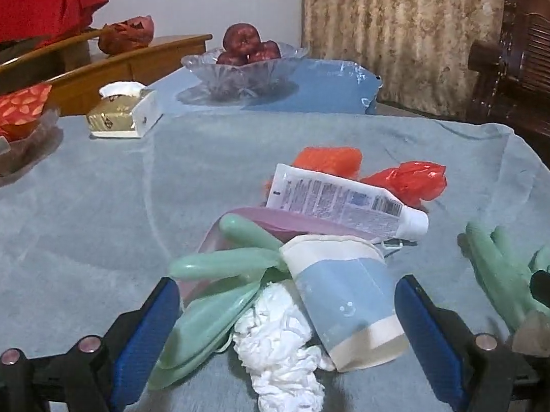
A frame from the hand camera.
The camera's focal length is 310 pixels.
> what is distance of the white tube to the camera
24.2 cm
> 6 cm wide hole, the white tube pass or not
Yep
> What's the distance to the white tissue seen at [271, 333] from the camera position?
15.2 cm
